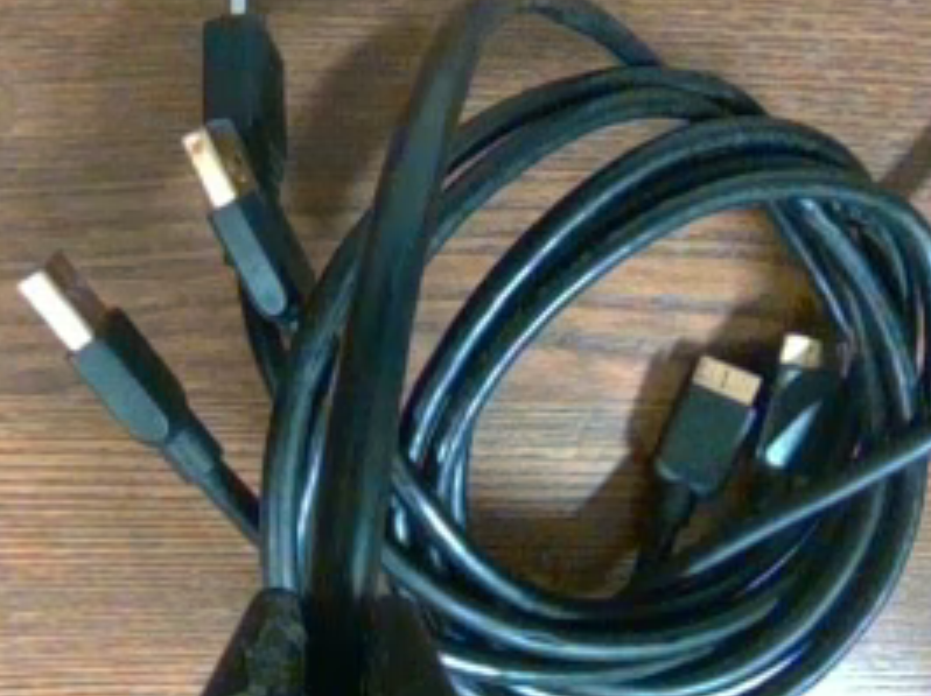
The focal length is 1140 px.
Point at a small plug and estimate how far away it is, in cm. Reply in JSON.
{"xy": [250, 218], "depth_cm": 18.5}
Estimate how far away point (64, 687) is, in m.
0.213
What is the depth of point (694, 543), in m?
0.213
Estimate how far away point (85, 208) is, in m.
0.213
